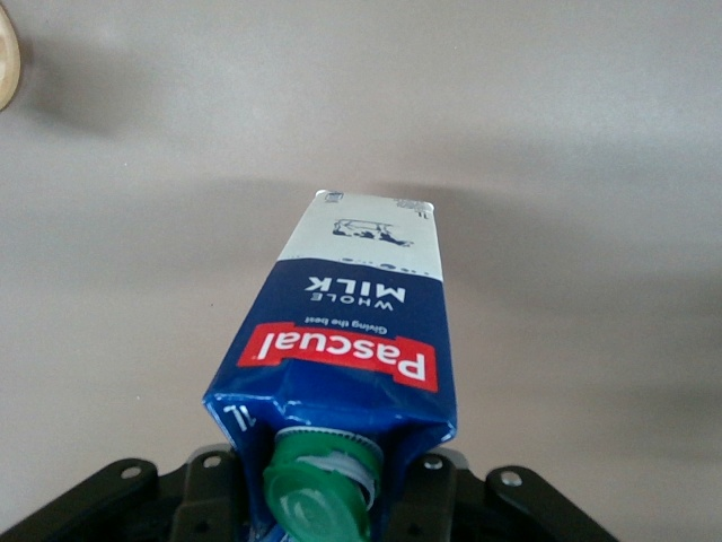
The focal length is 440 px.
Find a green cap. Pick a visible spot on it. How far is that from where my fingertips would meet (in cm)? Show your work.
Where the fingertips would meet: at (337, 441), depth ~ 16.4 cm
Green cap: at (317, 473), depth ~ 10.8 cm
Ahead = object depth - fingertip depth = 10.8 - 16.4 = -5.6 cm
Right of the fingertips ~ -0.1 cm
Down from the fingertips ~ -1.3 cm
Distance = sqrt(ahead**2 + right**2 + down**2) = sqrt((-5.6)**2 + (-0.1)**2 + (-1.3)**2) = 5.7 cm
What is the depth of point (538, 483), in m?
0.106
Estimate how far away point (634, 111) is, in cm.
40.3
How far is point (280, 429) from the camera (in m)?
0.117
